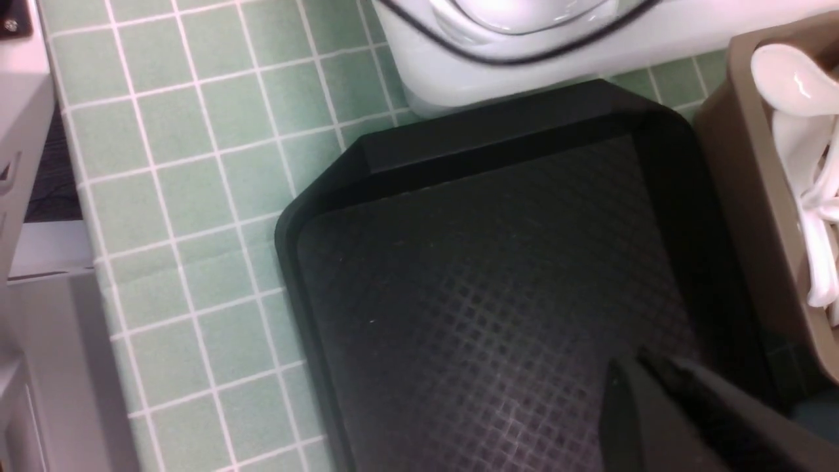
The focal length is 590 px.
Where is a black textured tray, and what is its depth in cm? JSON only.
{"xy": [505, 248], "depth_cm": 40.9}
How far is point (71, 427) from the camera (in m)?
0.62
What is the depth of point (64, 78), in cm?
37.4
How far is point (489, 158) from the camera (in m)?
0.40
